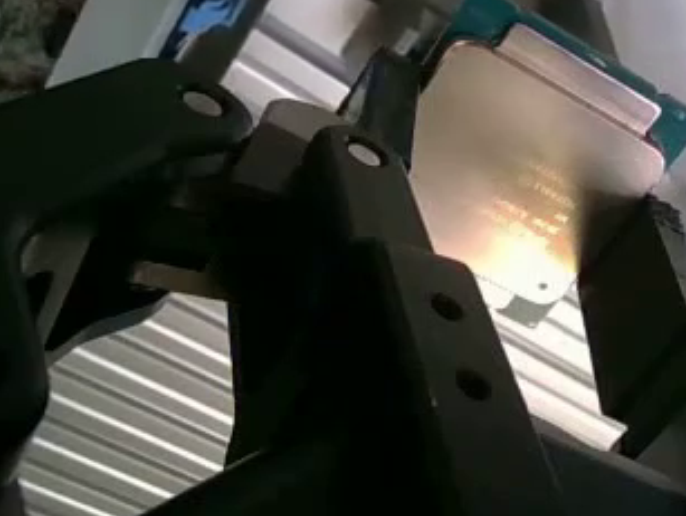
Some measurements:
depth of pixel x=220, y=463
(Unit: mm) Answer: 549 millimetres
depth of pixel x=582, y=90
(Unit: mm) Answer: 132 millimetres
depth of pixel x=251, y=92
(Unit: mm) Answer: 402 millimetres
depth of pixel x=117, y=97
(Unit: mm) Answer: 103 millimetres
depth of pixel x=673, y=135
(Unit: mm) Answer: 136 millimetres
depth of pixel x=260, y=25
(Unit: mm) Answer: 382 millimetres
